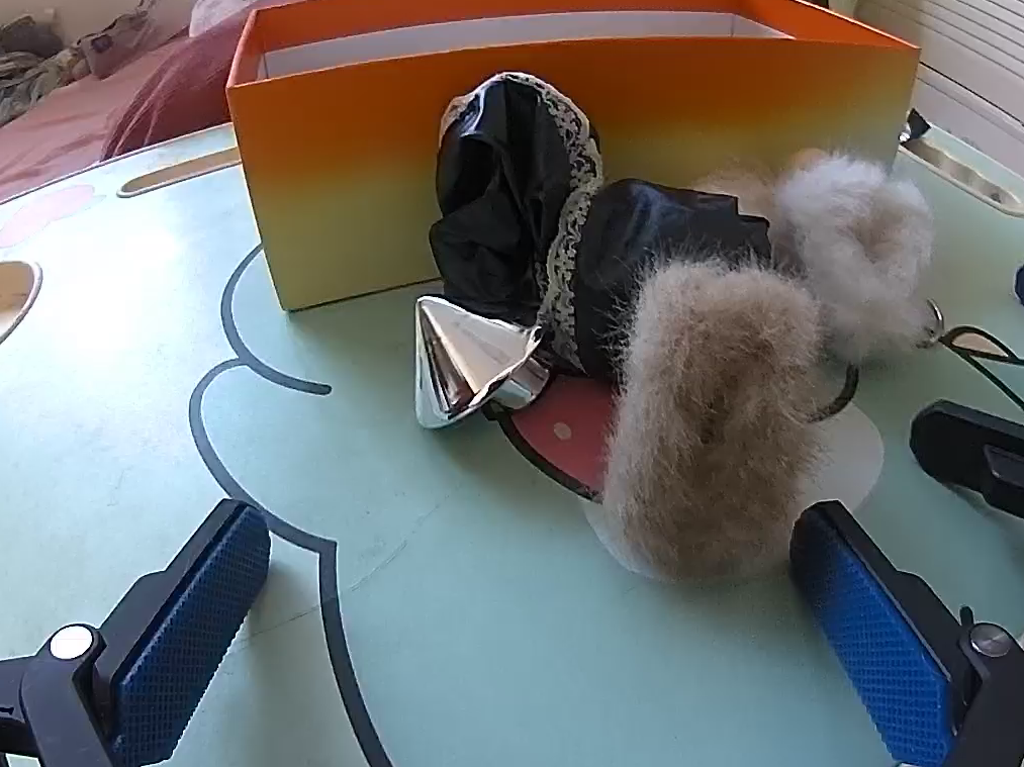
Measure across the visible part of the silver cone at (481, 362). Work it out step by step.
True size ~ 2.7 cm
Endpoints: (414, 362), (539, 362)
Size in the image = 539 - 414 = 125 px
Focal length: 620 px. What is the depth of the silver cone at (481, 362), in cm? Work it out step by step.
Distance from the camera = focal length * true size / size in the image = 620 * 2.7 / 125 = 13.4 cm
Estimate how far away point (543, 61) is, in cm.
14.6
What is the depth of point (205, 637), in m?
0.080
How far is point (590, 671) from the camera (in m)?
0.096
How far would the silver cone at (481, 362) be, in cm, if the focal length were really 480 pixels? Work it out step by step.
Distance from the camera = focal length * true size / size in the image = 480 * 2.7 / 125 = 10.4 cm
